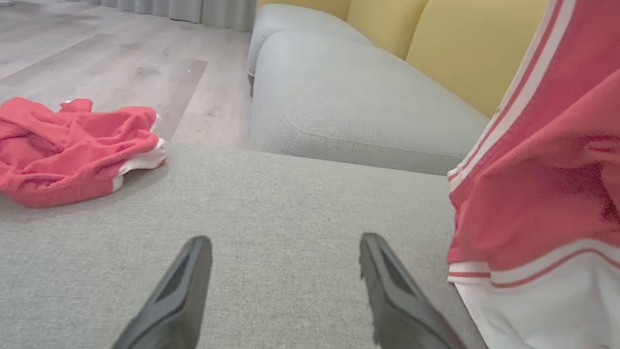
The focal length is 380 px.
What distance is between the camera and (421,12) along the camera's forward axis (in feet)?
5.587

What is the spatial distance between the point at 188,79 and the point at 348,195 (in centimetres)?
179.1

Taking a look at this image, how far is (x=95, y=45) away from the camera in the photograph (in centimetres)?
220.9

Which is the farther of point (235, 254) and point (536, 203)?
point (235, 254)

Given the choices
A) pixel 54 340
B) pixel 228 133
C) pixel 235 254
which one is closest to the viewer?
pixel 54 340

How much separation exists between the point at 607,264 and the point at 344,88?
718mm

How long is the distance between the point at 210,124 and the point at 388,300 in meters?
1.502

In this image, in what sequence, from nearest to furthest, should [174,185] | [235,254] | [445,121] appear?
1. [235,254]
2. [174,185]
3. [445,121]

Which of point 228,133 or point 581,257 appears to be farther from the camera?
point 228,133

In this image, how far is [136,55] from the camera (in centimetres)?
218.4

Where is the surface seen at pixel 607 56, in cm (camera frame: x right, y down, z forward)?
(15.2, -6.0, 20.8)

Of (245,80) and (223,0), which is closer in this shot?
(245,80)

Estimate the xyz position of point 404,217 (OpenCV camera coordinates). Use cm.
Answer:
(9.0, 4.2, 37.1)

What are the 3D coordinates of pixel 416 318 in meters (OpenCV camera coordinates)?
(0.021, 0.029, 0.076)

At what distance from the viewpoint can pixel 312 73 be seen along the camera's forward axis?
3.128 feet

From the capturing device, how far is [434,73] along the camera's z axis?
144.4 centimetres

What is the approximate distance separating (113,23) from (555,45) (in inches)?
129.36

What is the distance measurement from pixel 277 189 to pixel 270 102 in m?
0.540

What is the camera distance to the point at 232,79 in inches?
84.75

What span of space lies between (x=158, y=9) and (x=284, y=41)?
105.96 inches

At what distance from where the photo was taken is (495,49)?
3.693 feet

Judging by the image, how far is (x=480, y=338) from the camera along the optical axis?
0.827ft

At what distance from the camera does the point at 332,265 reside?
28.6cm
